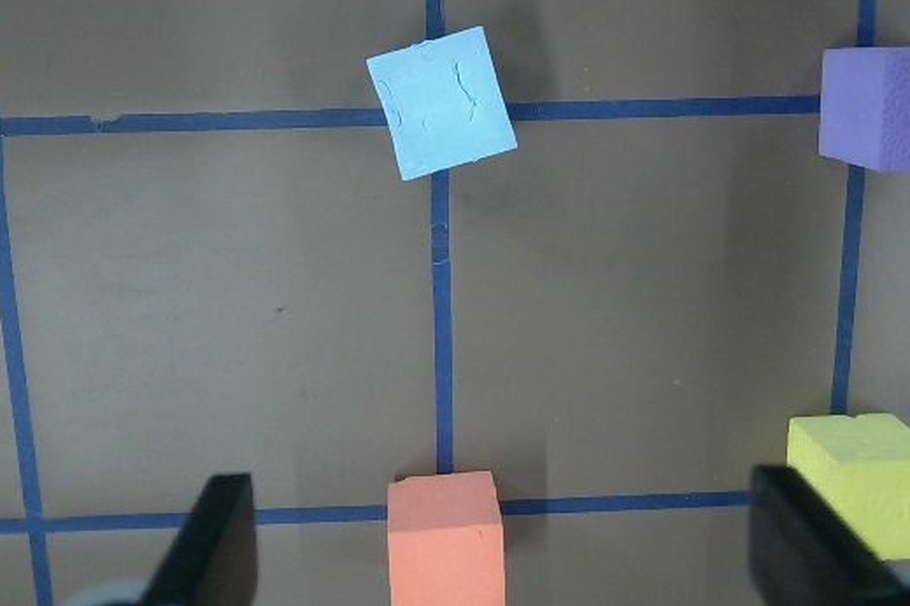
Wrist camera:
how far do I still have to push forward to be even with the block at x=872, y=466
A rough figure will do.
Answer:
26cm
Figure out whether the block at x=872, y=466 lies left or right of the hand.
Answer:
right
